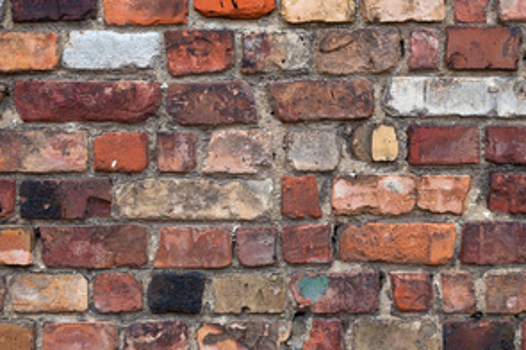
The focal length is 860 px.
Question: What's the overall length of the brick located at <195, 199>? Round it. Answer in a sentence.
Answer: It's 25 cm long.

Question: distance from camera to the brick located at <195, 199>? Round it. Answer in a sentence.
Answer: The camera is 138 cm from the brick located at <195, 199>.

